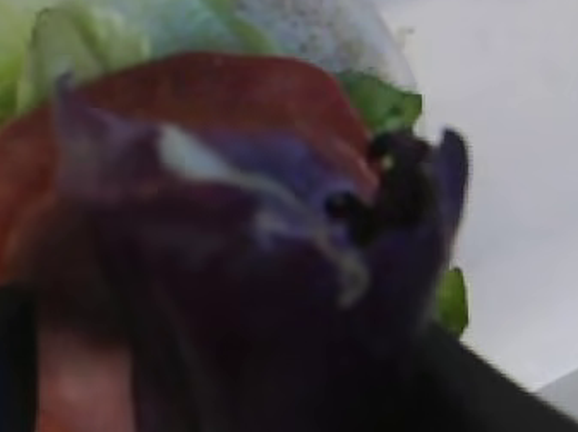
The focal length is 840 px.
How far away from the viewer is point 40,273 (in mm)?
113

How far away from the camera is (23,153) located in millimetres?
123

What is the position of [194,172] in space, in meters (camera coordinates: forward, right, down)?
(0.091, -0.010, -0.005)

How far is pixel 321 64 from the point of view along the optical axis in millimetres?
148

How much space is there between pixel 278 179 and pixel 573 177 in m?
0.111

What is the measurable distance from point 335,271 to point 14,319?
0.044 m

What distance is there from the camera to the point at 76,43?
0.421ft

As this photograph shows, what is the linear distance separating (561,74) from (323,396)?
0.109 meters

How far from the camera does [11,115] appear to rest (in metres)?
0.135

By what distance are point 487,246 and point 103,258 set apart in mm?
113

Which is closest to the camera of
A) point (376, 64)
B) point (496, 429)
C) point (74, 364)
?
point (496, 429)

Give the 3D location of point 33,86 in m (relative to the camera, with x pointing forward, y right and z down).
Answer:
(0.128, -0.040, -0.020)

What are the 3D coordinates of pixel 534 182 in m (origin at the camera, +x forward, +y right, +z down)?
(0.186, 0.051, -0.007)

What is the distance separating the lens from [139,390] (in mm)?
108

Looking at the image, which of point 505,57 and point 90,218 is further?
point 505,57

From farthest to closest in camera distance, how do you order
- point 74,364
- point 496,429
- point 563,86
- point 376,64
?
1. point 563,86
2. point 376,64
3. point 74,364
4. point 496,429

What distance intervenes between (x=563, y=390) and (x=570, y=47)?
0.083 m

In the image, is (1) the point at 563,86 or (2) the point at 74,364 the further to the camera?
(1) the point at 563,86

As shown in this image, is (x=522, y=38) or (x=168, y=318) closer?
(x=168, y=318)

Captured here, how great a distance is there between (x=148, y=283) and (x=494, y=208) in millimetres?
114

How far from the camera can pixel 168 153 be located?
93 mm

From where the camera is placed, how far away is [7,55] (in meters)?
0.132

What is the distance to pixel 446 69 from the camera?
170 millimetres
